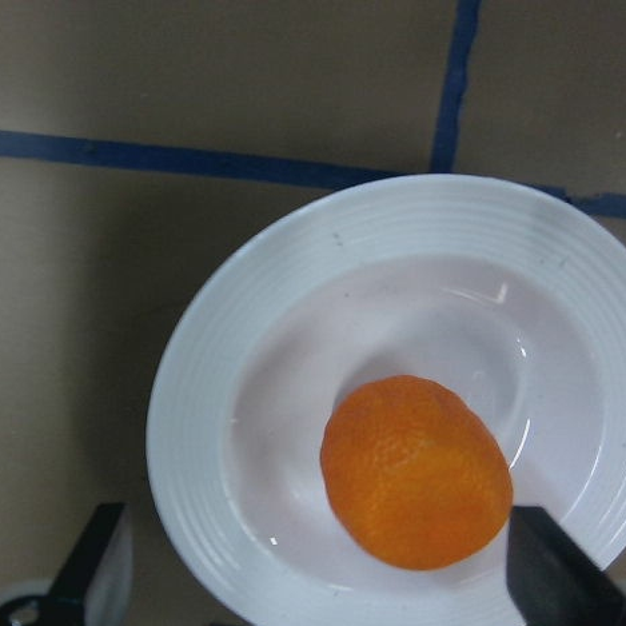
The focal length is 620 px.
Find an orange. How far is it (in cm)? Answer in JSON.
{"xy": [417, 477], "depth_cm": 21.7}
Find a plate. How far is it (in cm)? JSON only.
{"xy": [479, 286], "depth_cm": 24.6}
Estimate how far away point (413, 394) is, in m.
0.237
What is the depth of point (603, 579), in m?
0.114
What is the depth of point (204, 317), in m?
0.230
